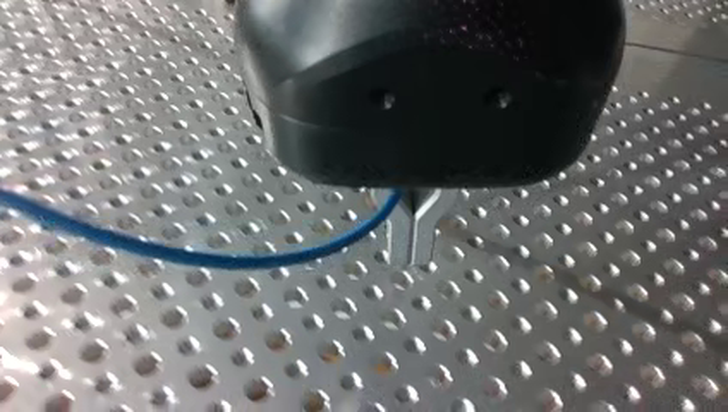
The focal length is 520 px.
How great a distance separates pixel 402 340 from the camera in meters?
0.20

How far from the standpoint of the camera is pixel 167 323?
0.632 feet

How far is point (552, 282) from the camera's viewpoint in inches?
8.76

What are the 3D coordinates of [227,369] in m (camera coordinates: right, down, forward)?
(-0.049, 0.053, 0.182)

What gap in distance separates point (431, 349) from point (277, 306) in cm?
6.1

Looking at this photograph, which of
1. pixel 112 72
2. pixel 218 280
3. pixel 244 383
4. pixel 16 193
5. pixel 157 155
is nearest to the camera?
pixel 244 383

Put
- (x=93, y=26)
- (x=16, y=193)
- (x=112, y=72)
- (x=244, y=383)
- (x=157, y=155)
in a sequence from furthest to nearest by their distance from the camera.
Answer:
(x=93, y=26) → (x=112, y=72) → (x=157, y=155) → (x=16, y=193) → (x=244, y=383)

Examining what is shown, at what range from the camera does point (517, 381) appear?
18.9cm

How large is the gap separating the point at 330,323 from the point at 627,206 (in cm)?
16.3

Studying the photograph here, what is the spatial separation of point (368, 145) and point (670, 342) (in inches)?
7.09

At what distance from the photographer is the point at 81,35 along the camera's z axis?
1.065 ft

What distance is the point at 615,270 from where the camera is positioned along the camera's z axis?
0.761ft

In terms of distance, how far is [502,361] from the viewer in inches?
7.64

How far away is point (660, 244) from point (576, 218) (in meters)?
0.04

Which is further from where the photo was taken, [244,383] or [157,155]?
[157,155]

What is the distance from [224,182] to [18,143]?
103mm

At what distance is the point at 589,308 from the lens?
0.706 ft

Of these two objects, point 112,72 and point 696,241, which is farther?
point 112,72

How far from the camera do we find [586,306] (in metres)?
0.21

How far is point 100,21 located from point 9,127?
115 mm

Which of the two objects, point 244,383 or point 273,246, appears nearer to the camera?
point 244,383

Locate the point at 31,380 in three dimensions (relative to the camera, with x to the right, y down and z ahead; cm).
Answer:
(-11.2, 5.4, 17.3)

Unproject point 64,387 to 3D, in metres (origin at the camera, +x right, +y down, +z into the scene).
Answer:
(-0.100, 0.056, 0.173)
